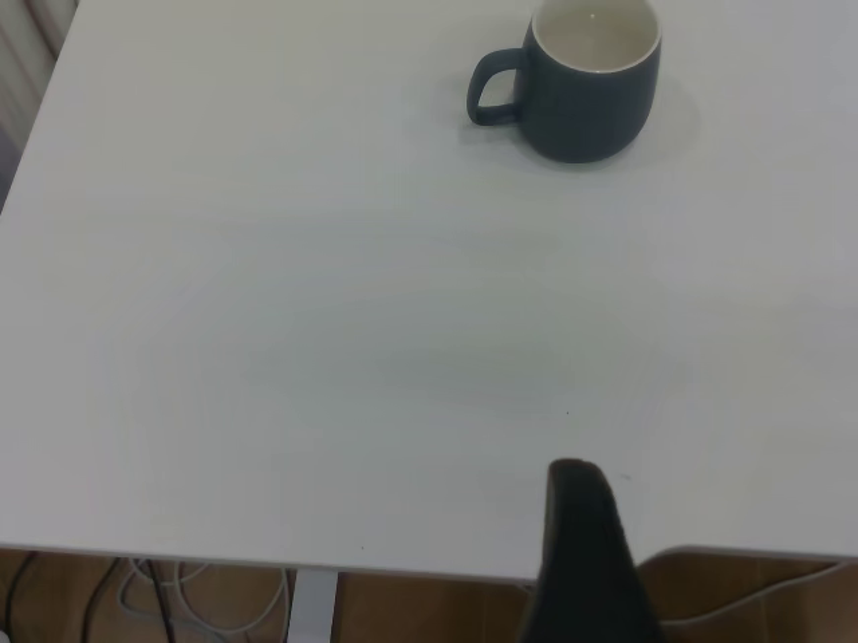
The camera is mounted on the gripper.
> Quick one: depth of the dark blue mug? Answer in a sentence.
Looking through the camera, the dark blue mug is about 0.500m away.
